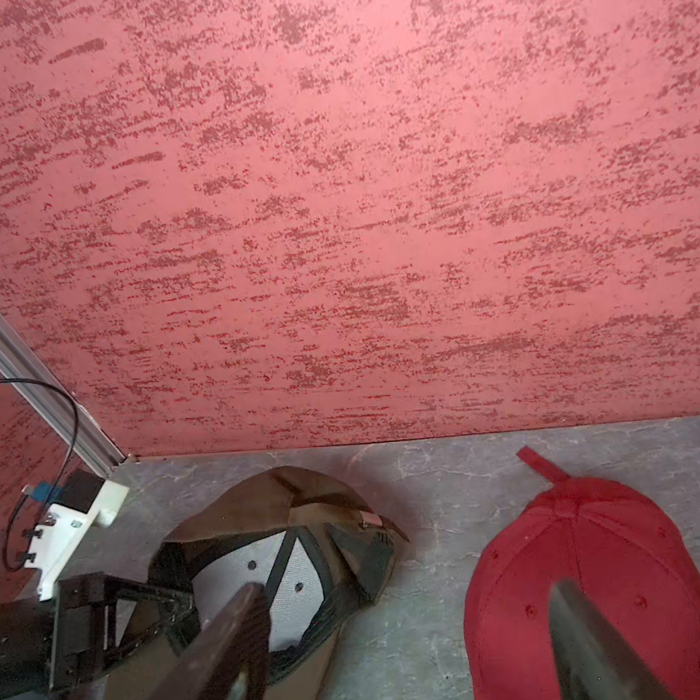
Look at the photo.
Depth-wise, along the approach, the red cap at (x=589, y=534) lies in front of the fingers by 16.4cm.
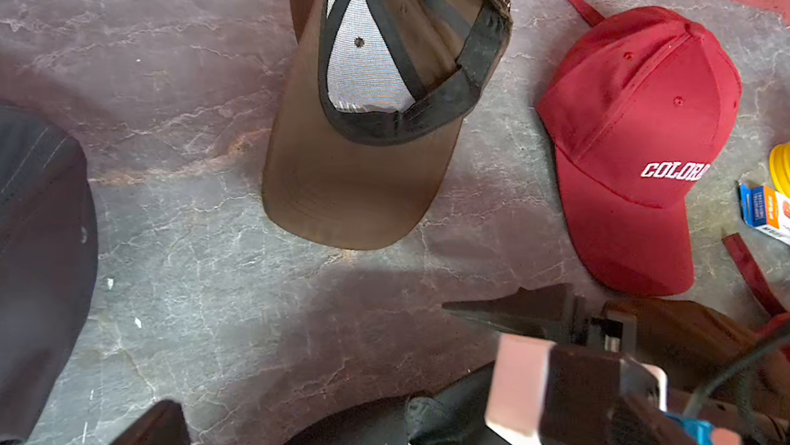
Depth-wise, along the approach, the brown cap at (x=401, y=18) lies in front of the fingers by 34.5cm.
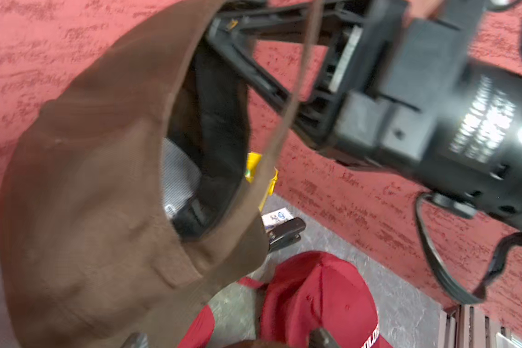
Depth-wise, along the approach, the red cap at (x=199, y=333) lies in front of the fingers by 23.3cm.
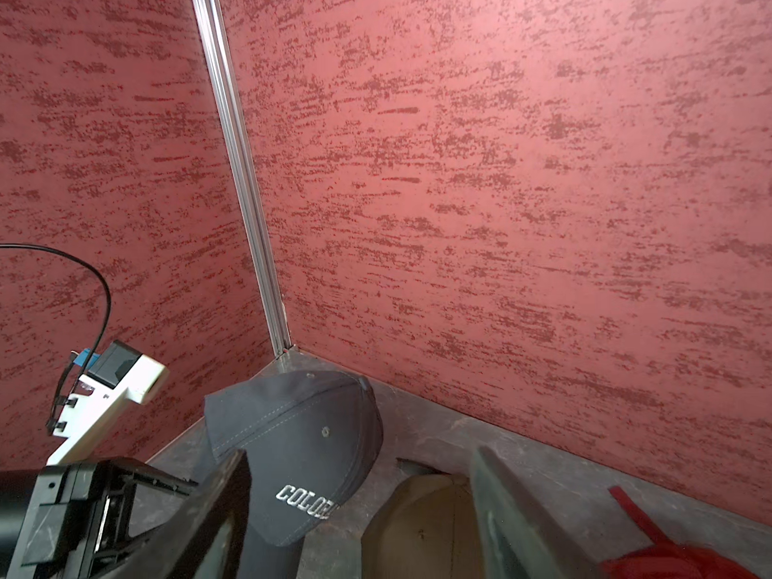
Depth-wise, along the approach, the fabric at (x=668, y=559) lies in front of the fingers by 10.0cm.
